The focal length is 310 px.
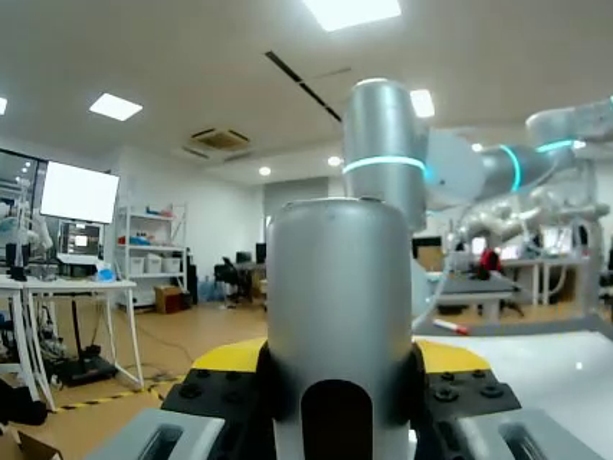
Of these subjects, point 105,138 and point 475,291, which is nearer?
point 475,291

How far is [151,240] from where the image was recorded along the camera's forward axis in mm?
4357

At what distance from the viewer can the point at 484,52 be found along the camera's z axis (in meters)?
1.98

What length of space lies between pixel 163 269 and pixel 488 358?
15.744 ft

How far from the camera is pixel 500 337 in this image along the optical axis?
57.0 centimetres

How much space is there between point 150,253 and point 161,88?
104.14 inches

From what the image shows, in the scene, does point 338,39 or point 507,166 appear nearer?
point 507,166

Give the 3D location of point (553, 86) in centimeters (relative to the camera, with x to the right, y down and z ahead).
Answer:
(255.2, -149.9, 215.2)

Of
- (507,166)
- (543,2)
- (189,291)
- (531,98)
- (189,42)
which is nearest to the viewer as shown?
(507,166)

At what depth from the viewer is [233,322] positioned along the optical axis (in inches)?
152.89

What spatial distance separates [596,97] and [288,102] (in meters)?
3.67

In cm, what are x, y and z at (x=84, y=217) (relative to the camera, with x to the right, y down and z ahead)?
(-157.2, -5.6, 172.2)

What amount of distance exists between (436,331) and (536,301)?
4.38 meters

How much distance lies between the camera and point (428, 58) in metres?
2.23

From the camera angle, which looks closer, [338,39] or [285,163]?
[338,39]

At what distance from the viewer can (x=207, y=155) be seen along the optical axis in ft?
16.17

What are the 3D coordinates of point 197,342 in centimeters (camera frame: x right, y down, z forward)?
(-116.1, 118.1, 291.1)

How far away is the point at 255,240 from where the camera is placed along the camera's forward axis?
6200mm

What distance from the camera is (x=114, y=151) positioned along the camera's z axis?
13.886ft

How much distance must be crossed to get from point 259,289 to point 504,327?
475.3 centimetres

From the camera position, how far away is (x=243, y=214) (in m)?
6.02

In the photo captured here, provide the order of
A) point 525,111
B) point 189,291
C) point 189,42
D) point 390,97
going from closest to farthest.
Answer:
1. point 390,97
2. point 189,42
3. point 525,111
4. point 189,291

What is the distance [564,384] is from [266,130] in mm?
4129
